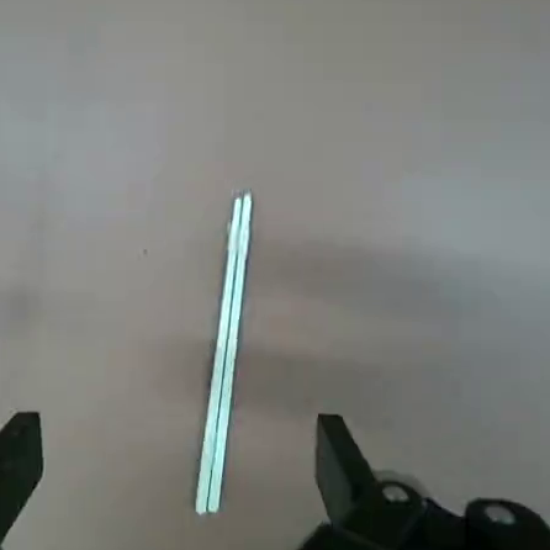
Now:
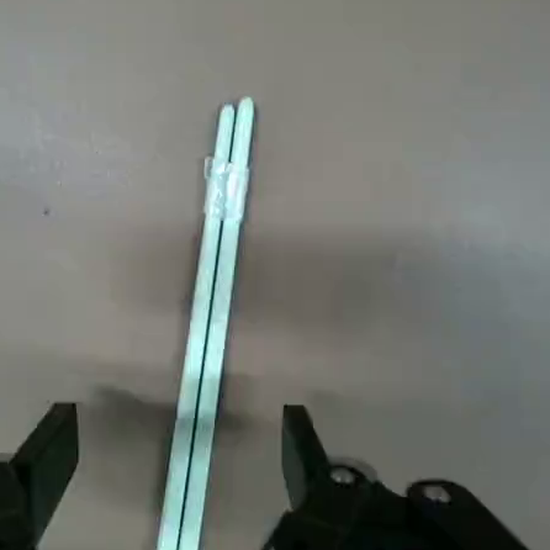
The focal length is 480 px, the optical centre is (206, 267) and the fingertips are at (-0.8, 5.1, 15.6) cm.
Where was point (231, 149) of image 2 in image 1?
[240, 219]
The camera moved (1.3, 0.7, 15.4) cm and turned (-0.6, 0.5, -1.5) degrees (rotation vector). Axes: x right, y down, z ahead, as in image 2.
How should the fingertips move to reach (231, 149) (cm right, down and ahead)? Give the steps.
In image 1: (240, 219)
Lens distortion: small
Corrected for the turn = (240, 219) rotated by (0.6, -0.5, 1.5) degrees = (237, 215)
Disparity in y = 215 - 149 = 66 px
Pixels from centre = 215 - 267 = -52 px
Depth = (focal length * move down - pixels from centre * move ahead) / disparity = (480 * 0.7 - (-52) * 15.4) / 66 = (336 - (-800.8)) / 66 = 1136.8 / 66 = 17.2 cm
Right of the camera = (x - centre x) * depth / focal length = (231 - 206) * 17.2 / 480 = 0.9 cm
Down from the camera = (y - centre y) * depth / focal length = (149 - 267) * 17.2 / 480 = -4.2 cm
Offset = (right, down, depth) - fingertips = (0.9, -4.2, 17.2) - (-0.8, 5.1, 15.6) = (1.7, -9.3, 1.6) cm
Between the fingers? no
